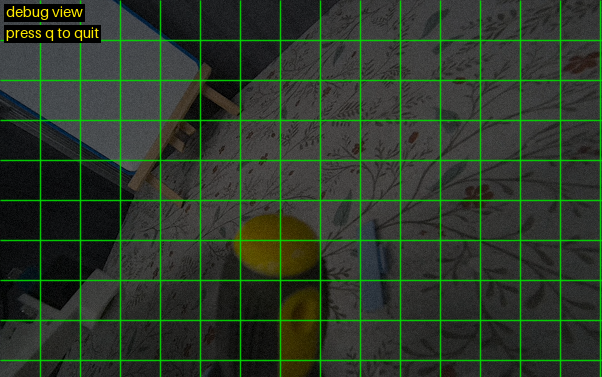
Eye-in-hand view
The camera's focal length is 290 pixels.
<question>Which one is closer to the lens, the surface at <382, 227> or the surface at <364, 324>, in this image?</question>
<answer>The surface at <364, 324>.</answer>
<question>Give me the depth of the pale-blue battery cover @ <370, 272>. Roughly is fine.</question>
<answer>8 in.</answer>
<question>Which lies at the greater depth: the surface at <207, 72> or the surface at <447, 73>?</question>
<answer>The surface at <207, 72>.</answer>
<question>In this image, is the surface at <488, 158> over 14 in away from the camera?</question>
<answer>No.</answer>
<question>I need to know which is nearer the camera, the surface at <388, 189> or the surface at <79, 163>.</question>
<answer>The surface at <388, 189>.</answer>
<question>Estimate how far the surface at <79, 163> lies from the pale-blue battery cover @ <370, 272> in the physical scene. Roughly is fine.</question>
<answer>33 in.</answer>
